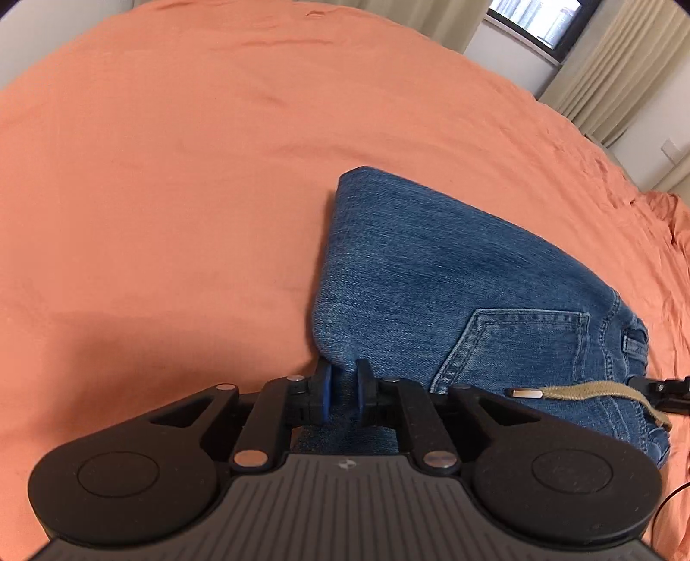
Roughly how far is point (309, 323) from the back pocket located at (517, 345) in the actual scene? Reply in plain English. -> The distance from point (309, 323) to the back pocket located at (517, 345) is 115 millimeters.
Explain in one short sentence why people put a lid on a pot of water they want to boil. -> A lid traps heat so the water boils faster.
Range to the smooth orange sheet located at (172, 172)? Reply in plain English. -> From where the picture was taken, the smooth orange sheet located at (172, 172) is about 147 millimeters away.
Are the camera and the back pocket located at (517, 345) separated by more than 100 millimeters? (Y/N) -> Y.
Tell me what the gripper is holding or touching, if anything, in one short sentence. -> The gripper is pinching a piece of blue denim clothing.
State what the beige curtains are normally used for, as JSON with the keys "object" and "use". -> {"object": "curtains", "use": "blocking light and giving privacy"}
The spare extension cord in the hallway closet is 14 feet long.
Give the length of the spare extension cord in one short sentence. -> The spare extension cord is 14 feet long.
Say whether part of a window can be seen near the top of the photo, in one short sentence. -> Yes, part of a window can be seen near the top.
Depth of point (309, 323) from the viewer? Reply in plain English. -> From the viewpoint of this photo, point (309, 323) is 138 millimeters away.
